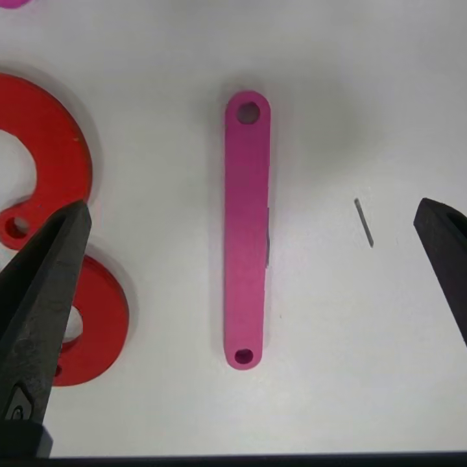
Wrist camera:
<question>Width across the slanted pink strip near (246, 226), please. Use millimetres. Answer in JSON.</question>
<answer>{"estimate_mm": 19}</answer>
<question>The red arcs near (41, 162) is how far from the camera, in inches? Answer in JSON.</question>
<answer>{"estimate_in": 6.4}</answer>
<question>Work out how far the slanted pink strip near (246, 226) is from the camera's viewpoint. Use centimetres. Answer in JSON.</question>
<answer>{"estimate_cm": 17.5}</answer>
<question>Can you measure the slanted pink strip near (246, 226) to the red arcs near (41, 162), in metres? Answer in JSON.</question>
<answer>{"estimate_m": 0.085}</answer>
